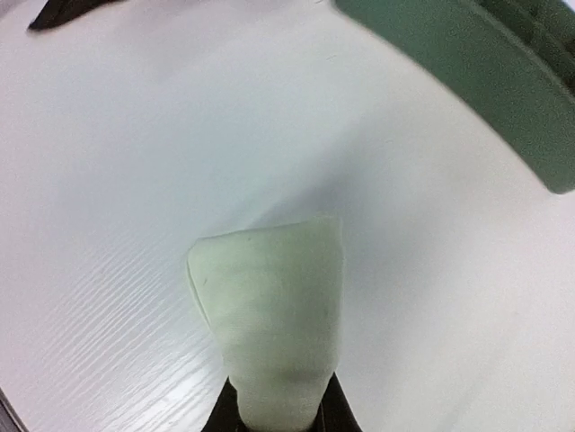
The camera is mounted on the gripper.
**Question:** Checking: how far is the bin at x=485, y=81 from the point at x=529, y=291?
**Answer:** 165mm.

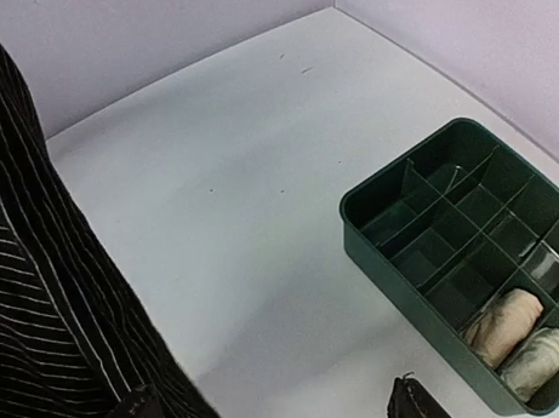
**Question:** Checking: how far is the cream roll at x=503, y=327 from the point at x=320, y=87?
**Answer:** 464mm.

